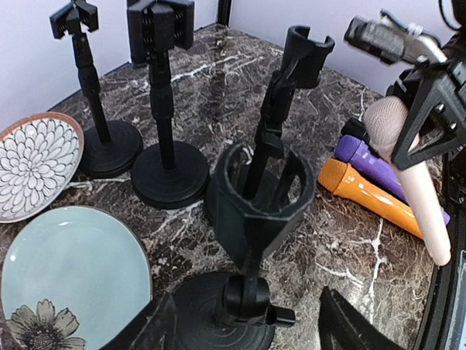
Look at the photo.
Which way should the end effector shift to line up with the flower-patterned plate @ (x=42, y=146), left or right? Going by the photo, left.
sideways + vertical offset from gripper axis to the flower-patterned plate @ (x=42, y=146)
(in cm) Move 32.7 cm to the left and 2.6 cm down.
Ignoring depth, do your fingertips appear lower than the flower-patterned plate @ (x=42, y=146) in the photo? Yes.
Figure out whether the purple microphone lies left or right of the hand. The answer is right.
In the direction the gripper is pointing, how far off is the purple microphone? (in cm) 29.7 cm along the approach axis.
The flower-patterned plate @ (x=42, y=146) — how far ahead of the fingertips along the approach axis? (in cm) About 26.5 cm, forward only.
